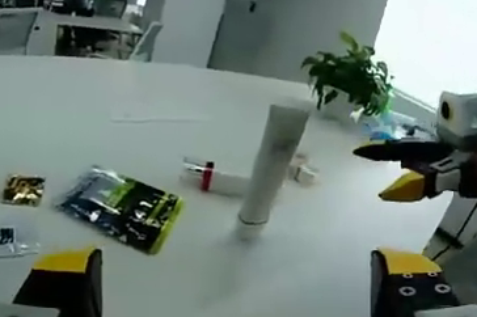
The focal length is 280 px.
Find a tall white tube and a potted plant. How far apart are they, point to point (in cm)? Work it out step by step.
Tall white tube: pixel (287, 122), depth ≈ 29.7 cm
Potted plant: pixel (351, 75), depth ≈ 101.5 cm
Gap across the image ≈ 44.0 cm
Depth gap = 101.5 - 29.7 = 71.8 cm
Distance = √(gap across the image² + depth gap²) = √(44.0² + 71.8²) = 84.2 cm
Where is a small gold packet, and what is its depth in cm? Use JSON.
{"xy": [21, 190], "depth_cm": 28.8}
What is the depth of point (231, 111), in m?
0.839
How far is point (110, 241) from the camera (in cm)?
28.2
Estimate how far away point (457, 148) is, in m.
0.254
